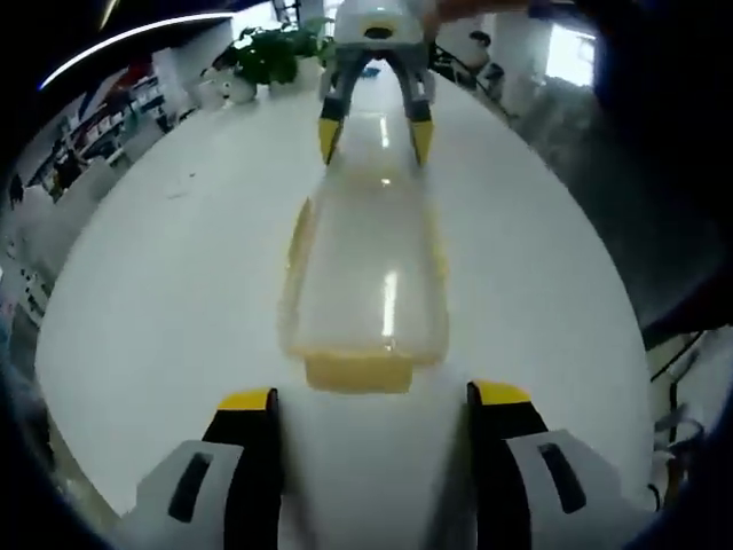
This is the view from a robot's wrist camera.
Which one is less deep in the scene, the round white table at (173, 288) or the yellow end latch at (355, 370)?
the yellow end latch
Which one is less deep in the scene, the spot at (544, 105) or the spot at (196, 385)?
the spot at (196, 385)
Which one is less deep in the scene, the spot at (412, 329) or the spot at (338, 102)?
the spot at (412, 329)
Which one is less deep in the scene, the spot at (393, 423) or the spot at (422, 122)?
the spot at (393, 423)
